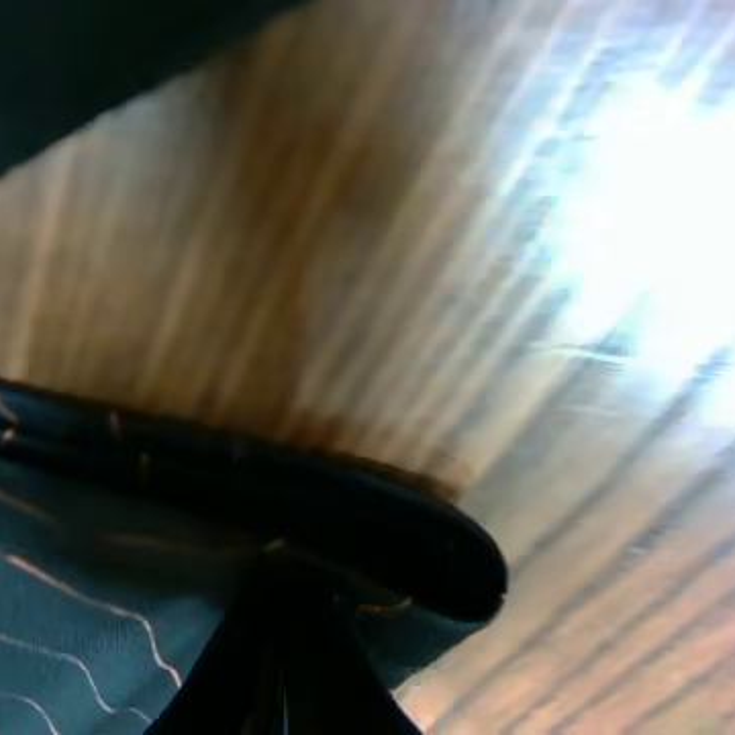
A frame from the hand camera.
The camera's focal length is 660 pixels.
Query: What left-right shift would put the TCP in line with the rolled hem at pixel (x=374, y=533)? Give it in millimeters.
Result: right 12 millimeters
